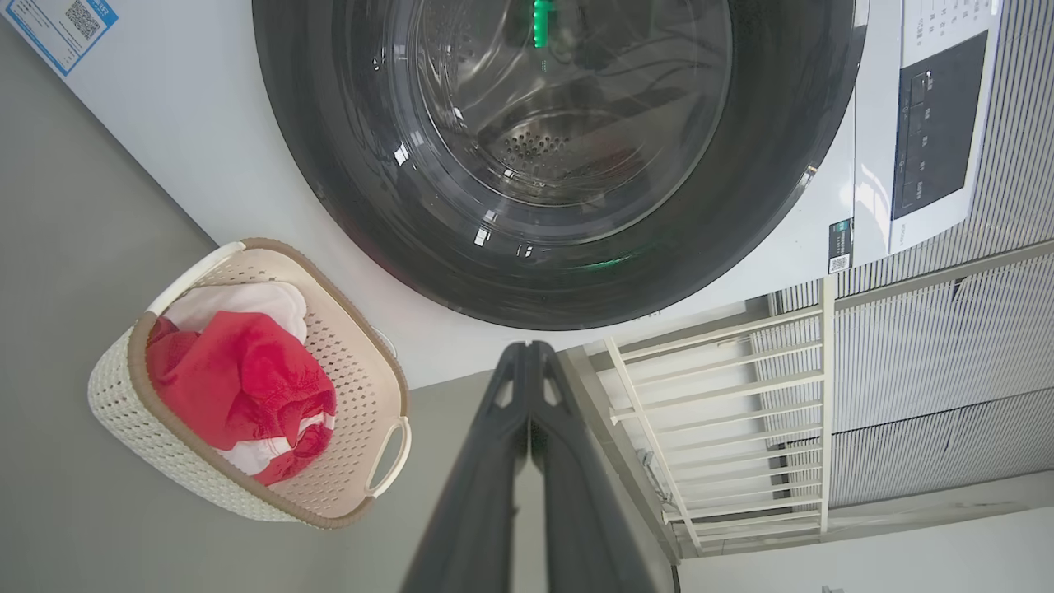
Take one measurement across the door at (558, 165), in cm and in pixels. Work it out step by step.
Real size ≈ 47.8 cm
Opposite edges: (297, 165), (821, 165)
Apparent size = 821 - 297 = 524 px
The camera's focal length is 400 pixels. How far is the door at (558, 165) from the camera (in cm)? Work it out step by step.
Depth = focal length · real size / apparent size = 400 · 47.8 / 524 = 36.5 cm
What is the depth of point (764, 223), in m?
0.369
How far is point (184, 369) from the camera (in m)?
0.309
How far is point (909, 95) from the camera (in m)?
0.341
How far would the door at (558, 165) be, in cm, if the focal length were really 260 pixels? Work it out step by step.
Depth = focal length · real size / apparent size = 260 · 47.8 / 524 = 23.7 cm
